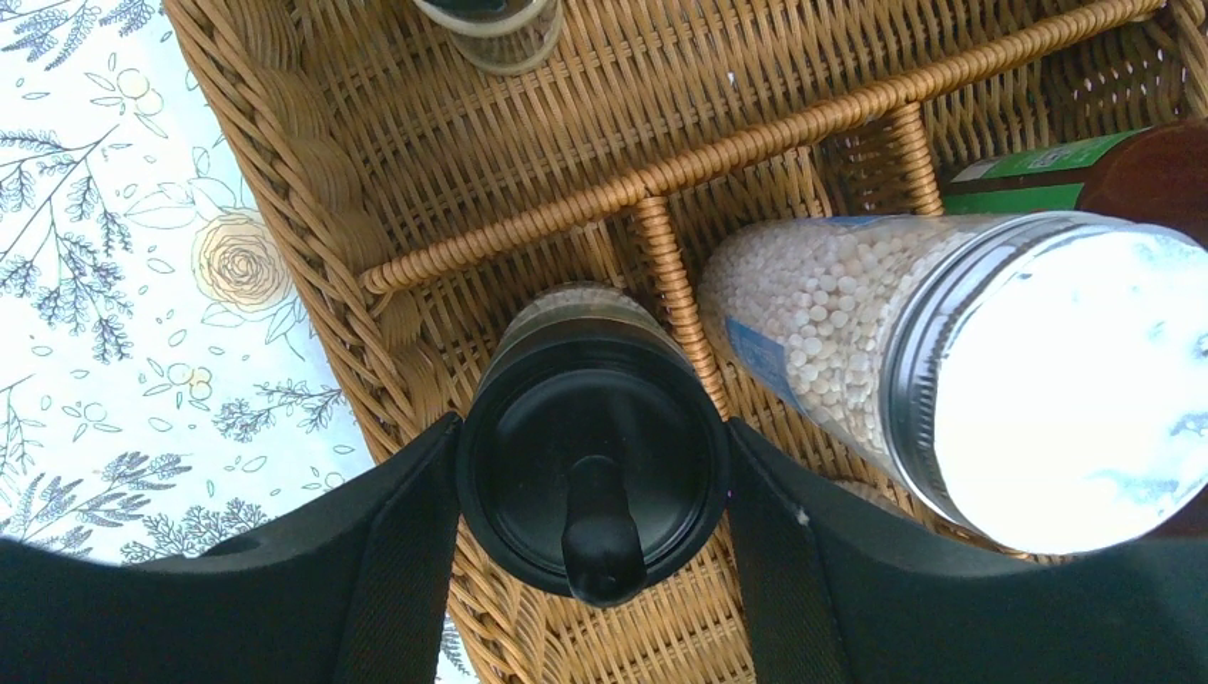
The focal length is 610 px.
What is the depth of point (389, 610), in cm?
8.7
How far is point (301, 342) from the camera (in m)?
0.240
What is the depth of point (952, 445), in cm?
9.7
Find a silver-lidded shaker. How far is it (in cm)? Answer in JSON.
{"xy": [1054, 386], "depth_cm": 9.6}
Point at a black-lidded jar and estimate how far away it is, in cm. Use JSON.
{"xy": [586, 413], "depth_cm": 12.9}
